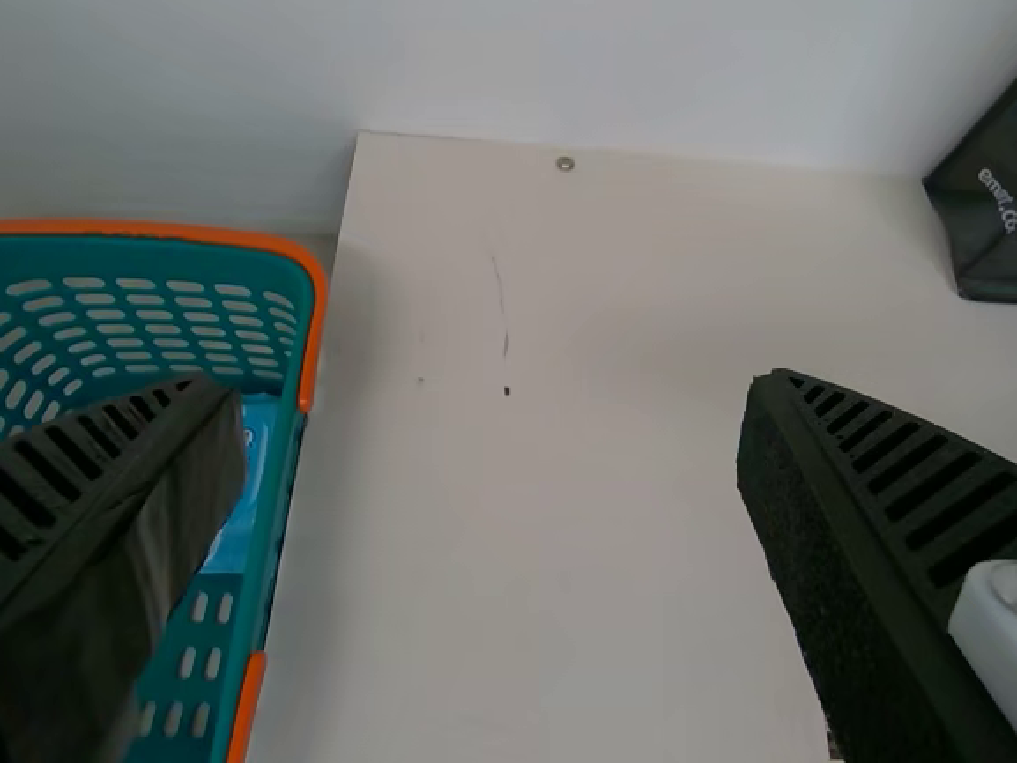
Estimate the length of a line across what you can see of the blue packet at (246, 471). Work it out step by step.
Actual span ≈ 13.3 cm
Opposite edges: (222, 571), (265, 395)
Span in pixels = √((265 - 222)² + (571 - 395)²) = 181 px
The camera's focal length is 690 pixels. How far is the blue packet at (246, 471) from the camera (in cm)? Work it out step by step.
Depth = focal length × actual span / span in pixels = 690 × 13.3 / 181 = 50.7 cm
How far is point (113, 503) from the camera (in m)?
0.080
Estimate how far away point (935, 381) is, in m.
0.497
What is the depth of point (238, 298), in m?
0.489
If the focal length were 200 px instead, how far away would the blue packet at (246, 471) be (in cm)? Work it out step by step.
Depth = focal length × actual span / span in pixels = 200 × 13.3 / 181 = 14.7 cm
